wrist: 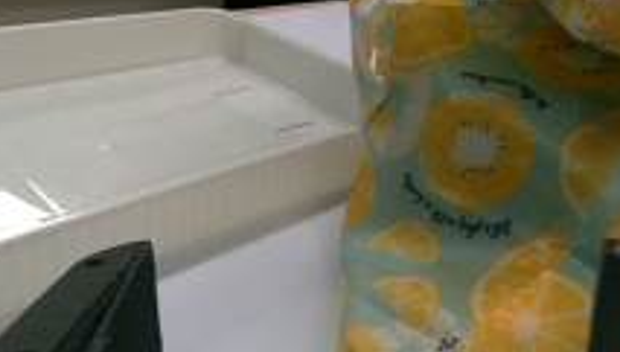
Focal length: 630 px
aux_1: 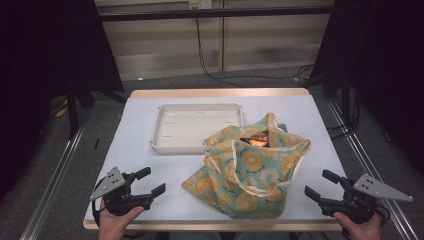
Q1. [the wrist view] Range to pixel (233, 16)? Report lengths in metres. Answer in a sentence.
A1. The distance between the camera and pixel (233, 16) comes out to 0.490 meters.

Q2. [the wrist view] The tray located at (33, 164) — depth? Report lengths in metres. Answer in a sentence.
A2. The range from the camera to the tray located at (33, 164) is 0.334 meters.

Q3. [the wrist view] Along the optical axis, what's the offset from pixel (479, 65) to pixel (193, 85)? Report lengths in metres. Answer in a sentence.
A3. The front-to-back separation from pixel (479, 65) back to pixel (193, 85) is 0.214 meters.

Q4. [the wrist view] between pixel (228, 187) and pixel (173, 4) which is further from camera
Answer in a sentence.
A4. For pixel (228, 187) versus pixel (173, 4), the deeper object is pixel (173, 4).

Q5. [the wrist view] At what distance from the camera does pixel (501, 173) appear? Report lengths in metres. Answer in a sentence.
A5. The distance between the camera and pixel (501, 173) comes out to 0.238 meters.

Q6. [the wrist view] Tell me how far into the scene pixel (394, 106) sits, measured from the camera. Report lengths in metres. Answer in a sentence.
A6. The distance between the lens and pixel (394, 106) is 0.254 meters.

